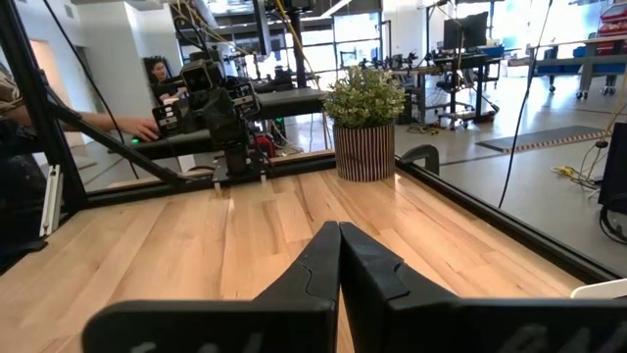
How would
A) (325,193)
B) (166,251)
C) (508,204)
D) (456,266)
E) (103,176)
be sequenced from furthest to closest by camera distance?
1. (103,176)
2. (508,204)
3. (325,193)
4. (166,251)
5. (456,266)

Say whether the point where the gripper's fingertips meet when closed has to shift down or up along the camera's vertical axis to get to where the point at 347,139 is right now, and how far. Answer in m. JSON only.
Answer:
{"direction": "up", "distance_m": 0.099}

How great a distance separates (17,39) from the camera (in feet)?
1.882

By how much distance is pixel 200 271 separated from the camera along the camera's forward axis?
17.00 inches

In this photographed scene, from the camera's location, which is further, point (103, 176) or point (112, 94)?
point (112, 94)

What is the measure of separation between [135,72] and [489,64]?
5.387 metres

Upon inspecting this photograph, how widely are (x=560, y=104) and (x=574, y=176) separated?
11.010 ft

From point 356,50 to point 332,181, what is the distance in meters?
4.498

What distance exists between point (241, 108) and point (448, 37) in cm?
478.7

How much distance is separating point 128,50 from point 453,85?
5068mm

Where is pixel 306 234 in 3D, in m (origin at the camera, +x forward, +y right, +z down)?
(0.496, -0.006, 0.088)

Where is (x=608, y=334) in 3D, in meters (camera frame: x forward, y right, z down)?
(0.036, 0.034, 0.018)

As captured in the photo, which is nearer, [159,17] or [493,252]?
[493,252]

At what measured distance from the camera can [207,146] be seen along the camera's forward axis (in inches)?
41.40

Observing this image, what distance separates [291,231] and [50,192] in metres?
0.513

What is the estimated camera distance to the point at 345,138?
26.12 inches

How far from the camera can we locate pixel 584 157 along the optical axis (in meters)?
3.157

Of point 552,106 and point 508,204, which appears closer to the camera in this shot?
point 508,204

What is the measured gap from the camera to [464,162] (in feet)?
11.268

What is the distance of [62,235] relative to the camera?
586mm

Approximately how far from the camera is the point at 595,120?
436.1 cm

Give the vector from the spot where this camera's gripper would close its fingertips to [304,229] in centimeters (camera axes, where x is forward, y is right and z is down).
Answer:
(40.1, -2.0, 6.4)

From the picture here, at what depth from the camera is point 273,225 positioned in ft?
1.760

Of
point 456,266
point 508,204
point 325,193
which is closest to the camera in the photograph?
point 456,266

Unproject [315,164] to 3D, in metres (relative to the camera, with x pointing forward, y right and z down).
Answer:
(0.791, 0.015, -0.036)

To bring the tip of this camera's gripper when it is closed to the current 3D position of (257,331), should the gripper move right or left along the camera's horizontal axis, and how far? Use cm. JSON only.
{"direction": "left", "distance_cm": 1.6}

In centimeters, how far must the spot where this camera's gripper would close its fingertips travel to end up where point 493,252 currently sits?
37.1
